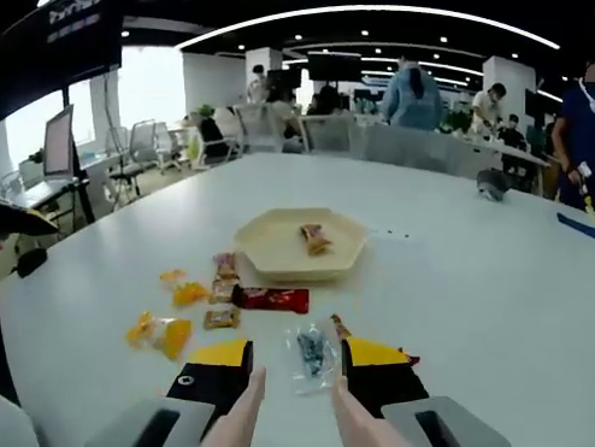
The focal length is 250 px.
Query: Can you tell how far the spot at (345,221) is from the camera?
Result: The spot at (345,221) sits about 44.9 cm away.
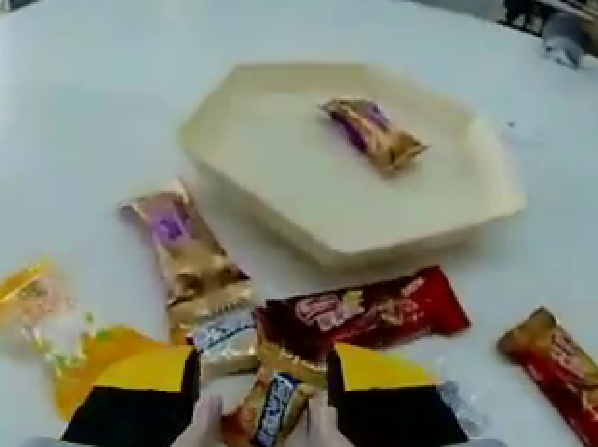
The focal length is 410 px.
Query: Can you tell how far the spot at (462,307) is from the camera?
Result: The spot at (462,307) sits about 18.8 cm away.
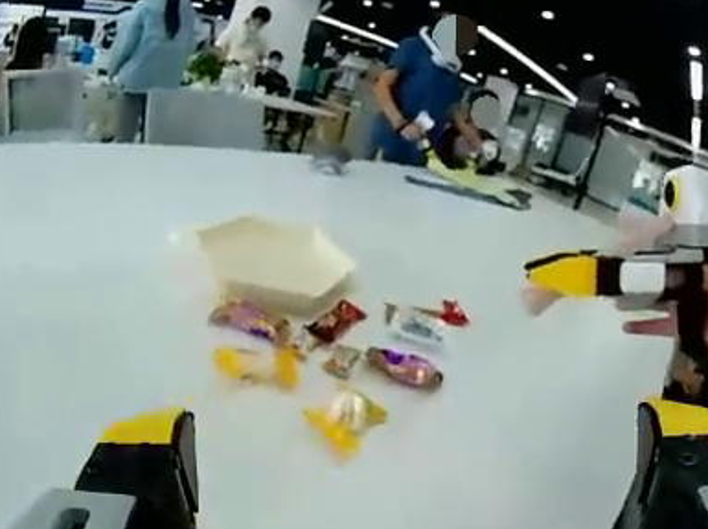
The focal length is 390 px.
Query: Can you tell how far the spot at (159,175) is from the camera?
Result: The spot at (159,175) sits about 74.0 cm away.
